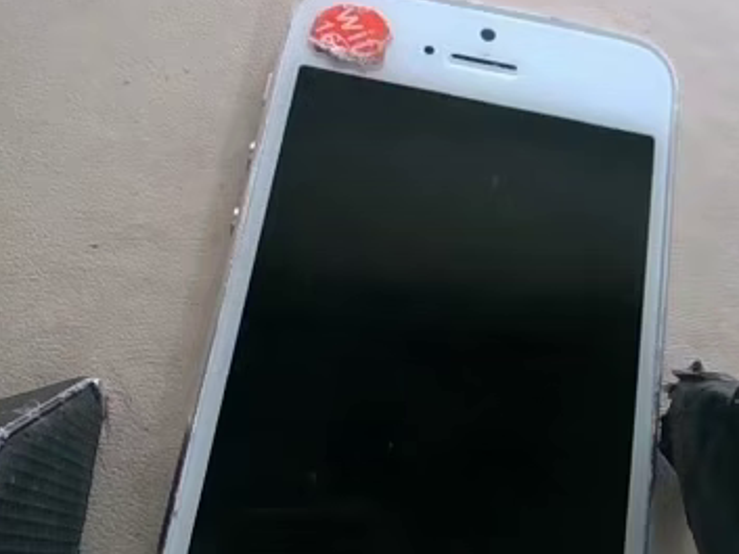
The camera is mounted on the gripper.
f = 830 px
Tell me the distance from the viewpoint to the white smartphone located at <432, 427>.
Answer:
10.2 centimetres
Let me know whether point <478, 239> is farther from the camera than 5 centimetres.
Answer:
yep
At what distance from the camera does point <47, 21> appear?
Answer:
12.2 centimetres
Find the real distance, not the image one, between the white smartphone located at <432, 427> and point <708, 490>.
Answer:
3.1 centimetres
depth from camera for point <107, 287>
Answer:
10.8 centimetres
